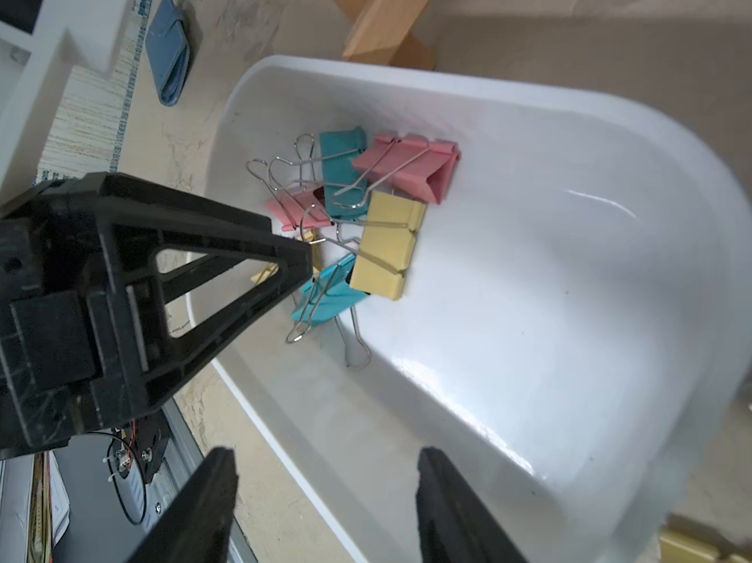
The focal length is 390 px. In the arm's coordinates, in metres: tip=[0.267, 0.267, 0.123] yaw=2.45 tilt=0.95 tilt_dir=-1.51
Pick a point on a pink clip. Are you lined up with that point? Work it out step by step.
Pink clip: pixel (421, 173)
Where the gripper would land if lowered straight down: (498, 409)
Error right in the image: about -0.022 m
Error up in the image: about 0.103 m
Image right, in the arm's axes = (cos(yaw), sin(yaw)) = (cos(2.45), sin(2.45)) = (-0.770, 0.638)
Image up, in the arm's axes = (-sin(yaw), cos(yaw)) = (-0.638, -0.770)
Move = error right * image right + error up * image up = -0.022 * (-0.770, 0.638) + 0.103 * (-0.638, -0.770) = (-0.049, -0.093) m
Goal = tip + move = (0.267, 0.267) + (-0.049, -0.093) = (0.218, 0.174) m
Distance to move = sqrt((-0.049)^2 + (-0.093)^2) = 0.105 m
Lined up (within 0.02 m)? 0.105 >= 0.02, so no
